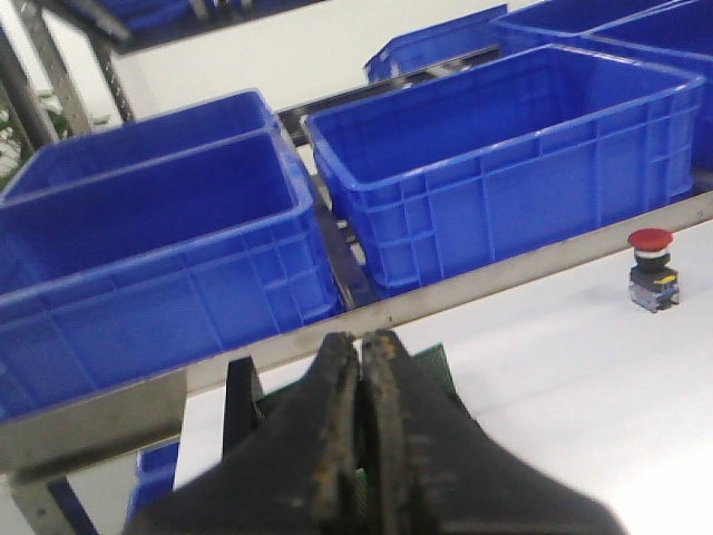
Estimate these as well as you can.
I want to know how far the surface at 196,416 is from the camera. A rough figure will do.

23 in

Is the surface at 262,362 more distant from the camera than 40 in? Write 1 for yes and 0 for no.

0

Tell me how far into the scene the surface at 10,96 sits, measured from the camera. A rough figure will do.

44 in

How far back from the lens is the surface at 390,230? A rough figure will do.

24 in

Camera distance of the surface at 107,246? A rough figure will do.

33 in

Find the distance between the surface at 615,51 and the camera. A rough figure will do.

32 in

I want to know how far the surface at 120,283 is from the surface at 10,96. A rough figure will do.

32 in

Can you tell how far the surface at 120,283 is from the camera? A rough figure will do.

21 in

